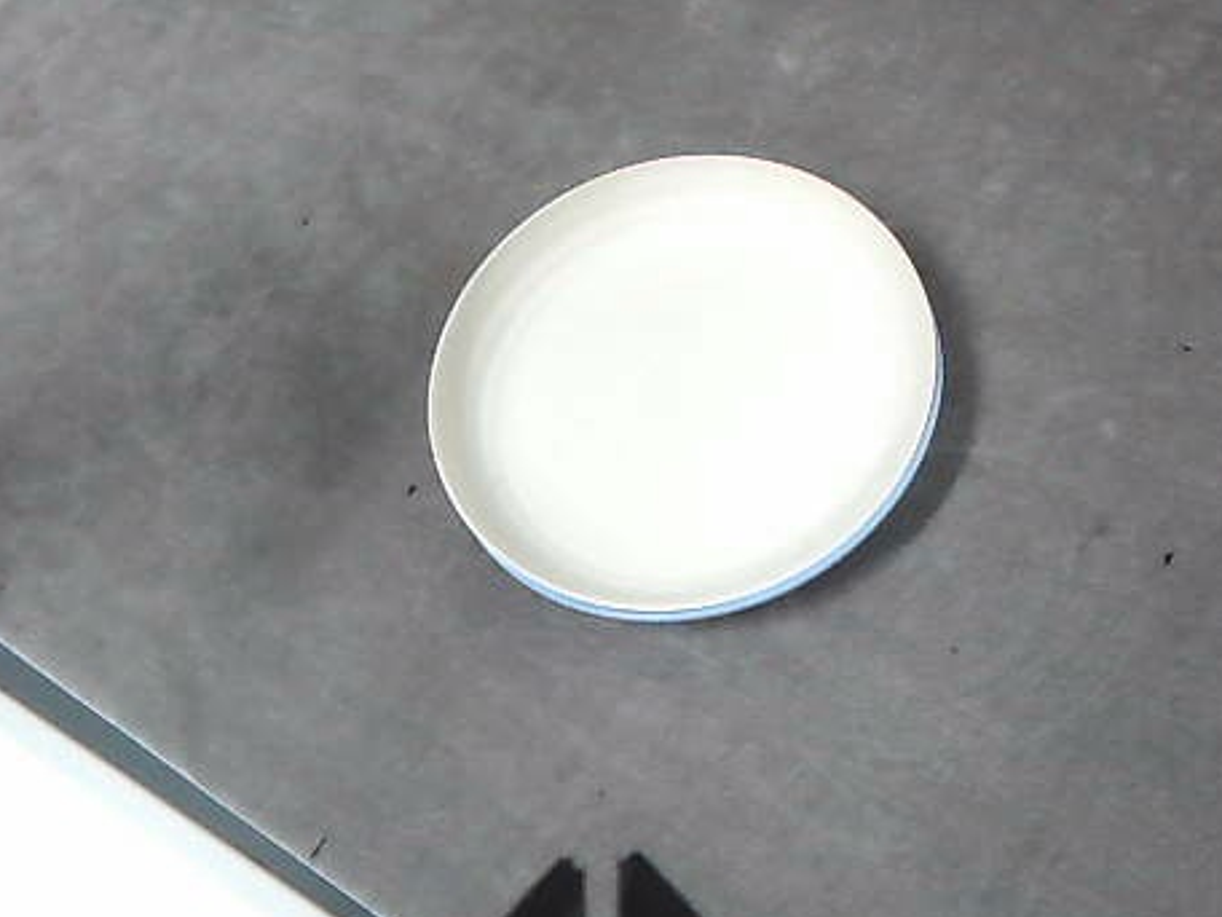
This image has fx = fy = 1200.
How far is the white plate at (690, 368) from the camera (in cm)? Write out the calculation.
Physical size ≈ 20.0 cm
Edge pixels: (454, 502), (914, 272)
Size in pixels = √((914 - 454)² + (502 - 272)²) = 514 px
Distance from the camera = focal length · physical size / size in pixels = 1200 · 20.0 / 514 = 46.7 cm
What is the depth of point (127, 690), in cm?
52.0
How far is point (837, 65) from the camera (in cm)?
55.6
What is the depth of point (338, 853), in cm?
46.3
